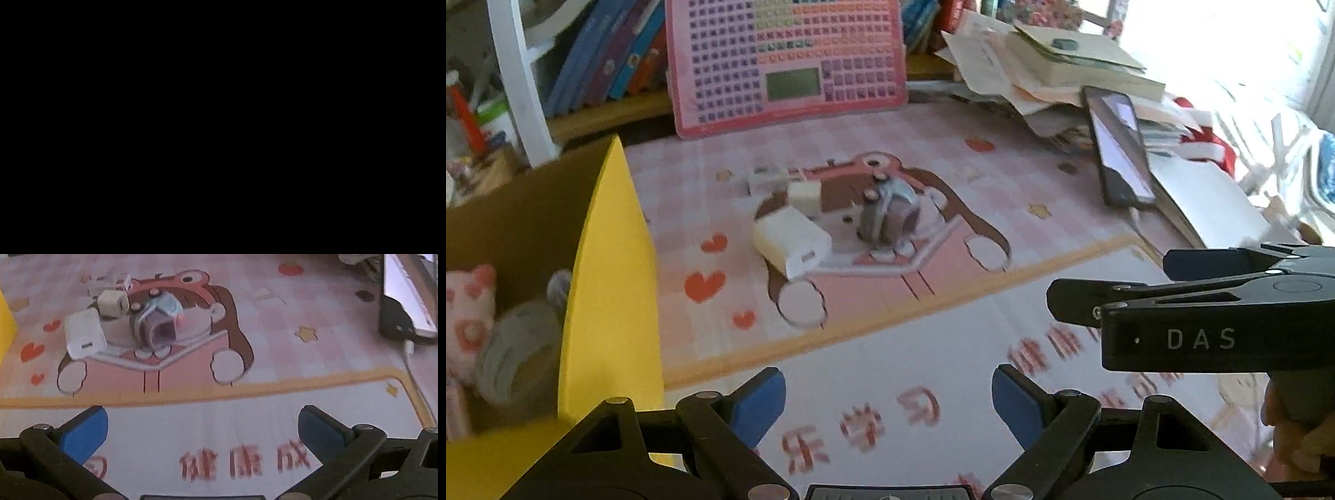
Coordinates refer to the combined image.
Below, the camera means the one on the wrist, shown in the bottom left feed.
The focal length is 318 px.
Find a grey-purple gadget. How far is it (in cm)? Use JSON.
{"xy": [156, 323], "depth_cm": 31.7}
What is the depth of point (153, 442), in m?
0.255
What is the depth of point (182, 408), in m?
0.280
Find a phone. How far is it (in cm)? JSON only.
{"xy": [409, 276], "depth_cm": 31.1}
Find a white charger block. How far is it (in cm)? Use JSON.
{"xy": [83, 337], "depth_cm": 32.4}
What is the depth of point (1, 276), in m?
0.520
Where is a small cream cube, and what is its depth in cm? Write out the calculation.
Pixel: (112, 304)
Edge pixels: (95, 303), (129, 303)
Span in pixels = 129 - 95 = 34 px
Real span ≈ 4.1 cm
Depth = focal length × real span / span in pixels = 318 × 4.1 / 34 = 38.3 cm
